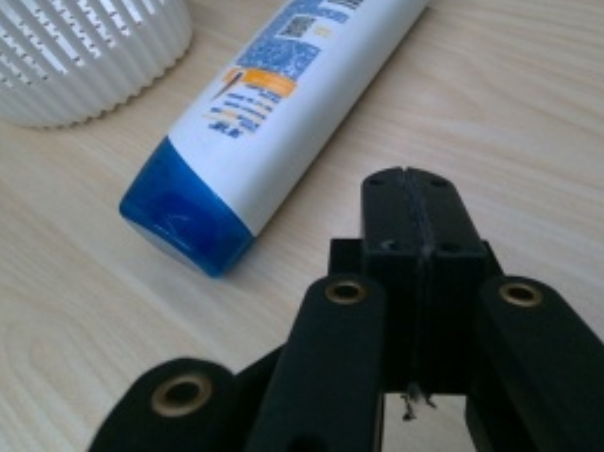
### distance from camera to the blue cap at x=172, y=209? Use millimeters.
Around 167 mm

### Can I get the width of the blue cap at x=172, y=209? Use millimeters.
Around 26 mm

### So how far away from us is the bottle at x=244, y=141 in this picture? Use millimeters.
Around 176 mm

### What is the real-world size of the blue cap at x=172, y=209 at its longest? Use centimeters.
Around 4.5 cm

